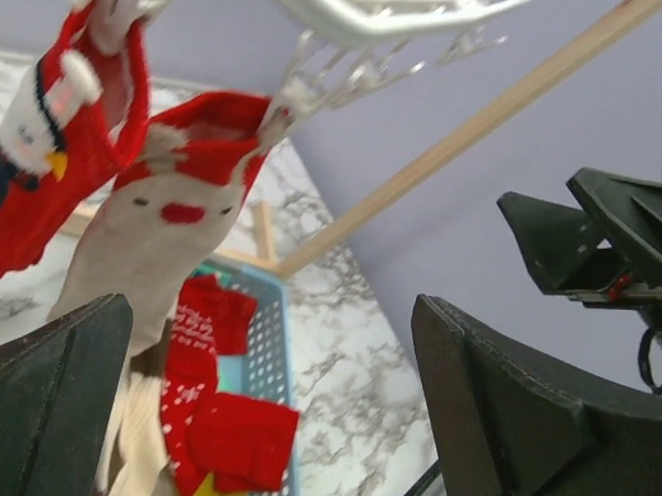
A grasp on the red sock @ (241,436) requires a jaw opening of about 0.101 m.
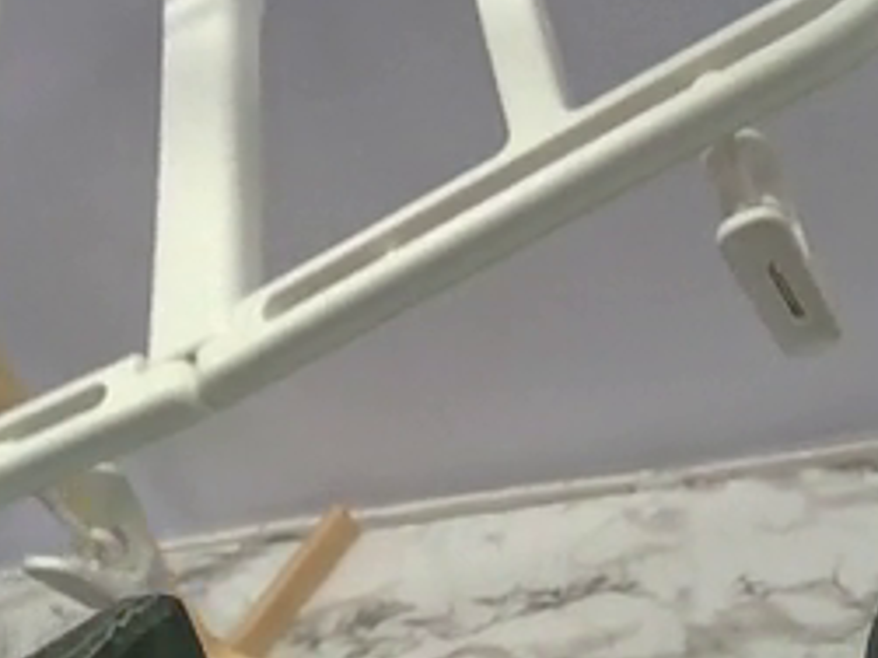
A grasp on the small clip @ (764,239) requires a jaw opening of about 0.017 m.
